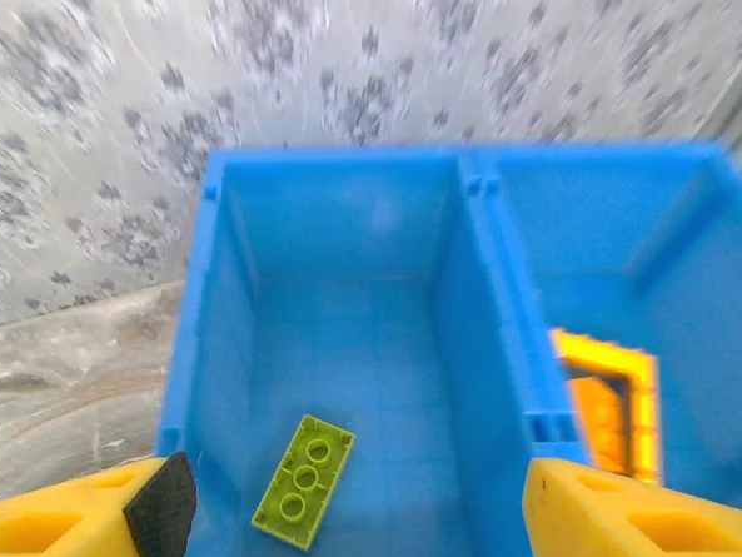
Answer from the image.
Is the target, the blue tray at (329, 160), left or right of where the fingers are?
In this image, the blue tray at (329, 160) sits on the gripper's left.

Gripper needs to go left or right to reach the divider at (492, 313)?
The lateral correction needed for the divider at (492, 313) is to the right.

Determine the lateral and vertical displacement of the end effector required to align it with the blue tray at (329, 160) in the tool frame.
Aligning the claw with the blue tray at (329, 160) in the gripper frame takes 14 millimeters left and 25 millimeters up.

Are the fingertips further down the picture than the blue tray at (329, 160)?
Yes.

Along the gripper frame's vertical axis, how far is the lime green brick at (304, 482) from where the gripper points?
The up/down move of the end effector in its own frame that lines it up with the lime green brick at (304, 482) is 132 millimeters down.

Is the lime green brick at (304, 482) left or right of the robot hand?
The lime green brick at (304, 482) lies to the gripper's left.

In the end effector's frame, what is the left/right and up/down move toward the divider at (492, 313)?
Aligning the claw with the divider at (492, 313) in the tool frame takes 65 millimeters right and 33 millimeters down.

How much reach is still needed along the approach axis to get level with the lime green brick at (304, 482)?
Depth-wise, along the approach, the lime green brick at (304, 482) lies in front of the fingers by 129 millimeters.

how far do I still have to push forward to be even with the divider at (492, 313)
For the fingertips to be even with the divider at (492, 313), the arm must advance 139 millimeters.

